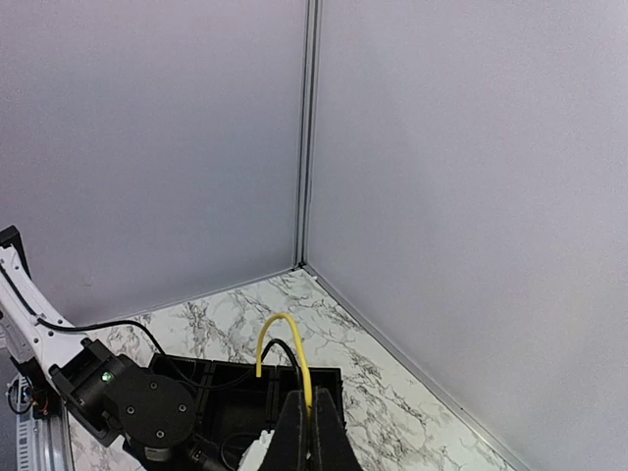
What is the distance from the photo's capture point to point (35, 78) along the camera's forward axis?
49.2cm

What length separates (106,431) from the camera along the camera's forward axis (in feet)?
0.759

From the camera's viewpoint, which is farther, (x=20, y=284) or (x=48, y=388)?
(x=48, y=388)

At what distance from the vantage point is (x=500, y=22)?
379 millimetres

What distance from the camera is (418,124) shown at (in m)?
0.579

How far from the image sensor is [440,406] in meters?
0.595

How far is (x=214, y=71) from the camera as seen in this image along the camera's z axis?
0.704m

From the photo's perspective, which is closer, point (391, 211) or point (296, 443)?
point (296, 443)

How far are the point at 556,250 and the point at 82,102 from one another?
907 millimetres

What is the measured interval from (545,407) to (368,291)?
0.493 meters

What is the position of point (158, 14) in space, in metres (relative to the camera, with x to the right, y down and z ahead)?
(-0.317, -0.469, 0.575)

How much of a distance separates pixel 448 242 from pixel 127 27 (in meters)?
0.780

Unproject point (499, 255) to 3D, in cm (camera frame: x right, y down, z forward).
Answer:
(31.4, 3.7, 48.7)

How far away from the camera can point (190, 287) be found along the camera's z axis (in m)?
0.921

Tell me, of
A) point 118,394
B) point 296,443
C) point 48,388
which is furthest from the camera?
point 48,388

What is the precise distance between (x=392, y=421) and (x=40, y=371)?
723 millimetres

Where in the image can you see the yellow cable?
[302, 359]

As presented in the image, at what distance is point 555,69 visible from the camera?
33.4 cm
